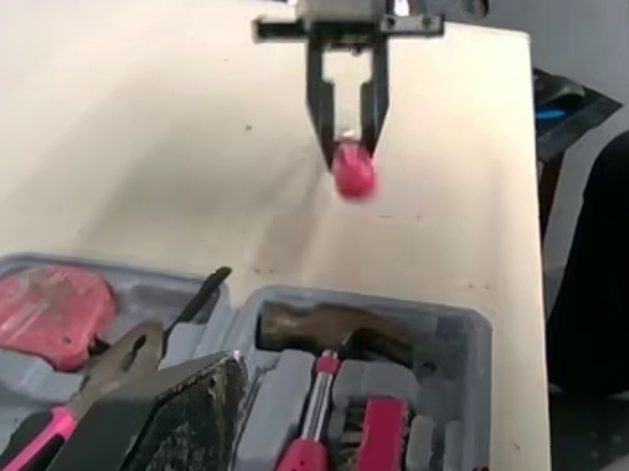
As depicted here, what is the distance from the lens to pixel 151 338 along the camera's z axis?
320mm

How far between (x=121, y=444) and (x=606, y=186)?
958mm

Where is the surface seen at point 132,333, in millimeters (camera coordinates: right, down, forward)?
(-80, 44, 324)

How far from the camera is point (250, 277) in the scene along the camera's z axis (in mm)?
380

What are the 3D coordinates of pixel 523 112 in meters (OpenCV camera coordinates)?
(0.164, -0.096, 0.542)

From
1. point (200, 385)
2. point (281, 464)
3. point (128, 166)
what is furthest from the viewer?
point (128, 166)

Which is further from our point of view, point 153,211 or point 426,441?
point 153,211

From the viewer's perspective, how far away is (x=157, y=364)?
30.7 cm

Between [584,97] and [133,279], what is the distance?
0.84 meters

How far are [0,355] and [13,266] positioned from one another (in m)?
0.06

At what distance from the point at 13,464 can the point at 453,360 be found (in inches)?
7.13

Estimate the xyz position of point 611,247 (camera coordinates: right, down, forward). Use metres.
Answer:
(0.419, 0.015, 0.947)

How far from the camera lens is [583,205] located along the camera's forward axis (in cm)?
98.0

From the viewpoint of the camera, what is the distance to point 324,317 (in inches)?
12.93

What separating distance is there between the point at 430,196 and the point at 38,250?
0.744 feet

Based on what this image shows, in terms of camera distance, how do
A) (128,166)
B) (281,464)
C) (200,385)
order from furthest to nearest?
(128,166) > (281,464) > (200,385)

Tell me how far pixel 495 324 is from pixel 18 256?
0.24 metres

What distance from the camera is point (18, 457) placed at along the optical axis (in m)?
0.27

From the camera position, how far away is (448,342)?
324 mm

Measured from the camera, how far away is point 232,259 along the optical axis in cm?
39.2

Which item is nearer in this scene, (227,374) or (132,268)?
(227,374)

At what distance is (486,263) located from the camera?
1.278 ft

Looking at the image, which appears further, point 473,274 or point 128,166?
point 128,166
